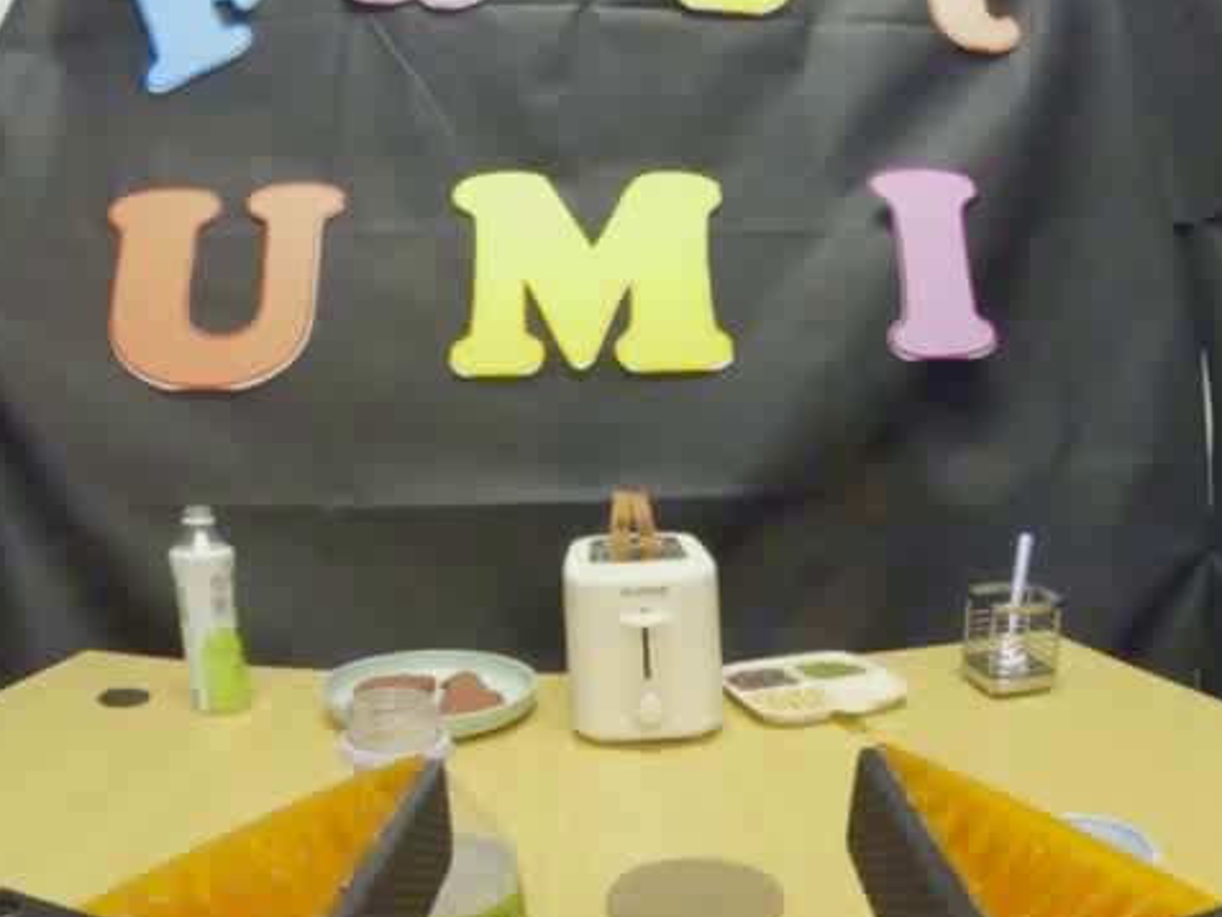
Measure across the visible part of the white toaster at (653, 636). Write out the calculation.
Real size ≈ 12.1 cm
Edge pixels: (568, 641), (719, 633)
Size in pixels = sqrt((719 - 568)^2 + (641 - 633)^2) = 151 px
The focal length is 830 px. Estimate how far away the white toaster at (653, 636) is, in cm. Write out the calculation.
Depth = focal length * real size / size in pixels = 830 * 12.1 / 151 = 66.5 cm
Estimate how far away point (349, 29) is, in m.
0.96
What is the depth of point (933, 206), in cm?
105.5
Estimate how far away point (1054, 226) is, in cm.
107.8
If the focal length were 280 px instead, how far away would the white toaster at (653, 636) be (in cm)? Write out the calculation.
Depth = focal length * real size / size in pixels = 280 * 12.1 / 151 = 22.4 cm
